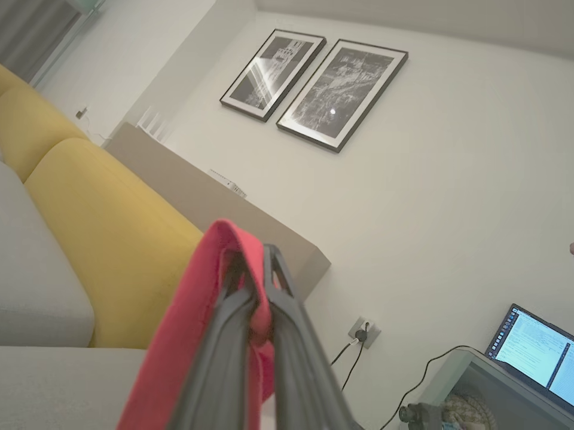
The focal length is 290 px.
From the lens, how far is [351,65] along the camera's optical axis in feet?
5.60

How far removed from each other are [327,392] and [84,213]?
127.7 centimetres

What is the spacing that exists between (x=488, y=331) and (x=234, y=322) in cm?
124.1

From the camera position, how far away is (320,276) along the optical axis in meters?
1.28

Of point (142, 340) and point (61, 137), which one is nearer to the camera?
point (142, 340)

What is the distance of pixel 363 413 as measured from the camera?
1039 millimetres

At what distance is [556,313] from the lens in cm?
98.7

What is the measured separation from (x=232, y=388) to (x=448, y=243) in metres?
1.30

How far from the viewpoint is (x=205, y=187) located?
133.8cm

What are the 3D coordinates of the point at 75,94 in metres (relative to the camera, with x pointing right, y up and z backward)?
(-1.684, 0.971, -2.171)

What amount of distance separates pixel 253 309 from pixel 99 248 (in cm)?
107.8

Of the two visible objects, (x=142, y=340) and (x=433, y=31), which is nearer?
(x=142, y=340)

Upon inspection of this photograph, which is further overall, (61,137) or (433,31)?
(433,31)

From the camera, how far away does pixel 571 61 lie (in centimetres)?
132.9

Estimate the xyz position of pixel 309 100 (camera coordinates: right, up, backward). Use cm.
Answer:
(12.2, 64.5, -169.1)

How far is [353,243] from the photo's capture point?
1306 mm

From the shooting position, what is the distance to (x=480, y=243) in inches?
45.36

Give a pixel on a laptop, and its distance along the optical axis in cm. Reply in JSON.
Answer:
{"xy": [560, 364], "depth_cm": 88.1}
